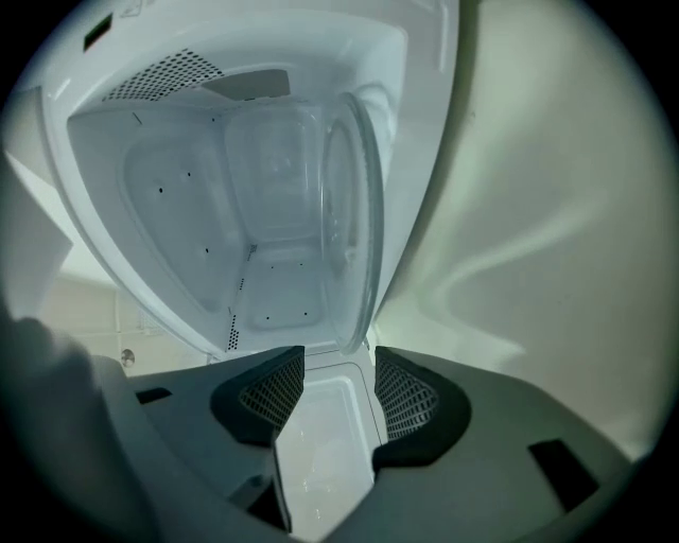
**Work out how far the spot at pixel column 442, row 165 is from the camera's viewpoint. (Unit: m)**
0.079 m

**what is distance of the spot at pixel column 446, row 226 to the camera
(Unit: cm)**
8.9 cm

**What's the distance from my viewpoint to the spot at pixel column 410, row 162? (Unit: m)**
0.066 m

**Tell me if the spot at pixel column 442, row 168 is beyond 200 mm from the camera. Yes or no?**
no

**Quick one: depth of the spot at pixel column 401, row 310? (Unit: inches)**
6.0 in

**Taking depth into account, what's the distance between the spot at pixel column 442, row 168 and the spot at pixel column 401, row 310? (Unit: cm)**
12.7 cm

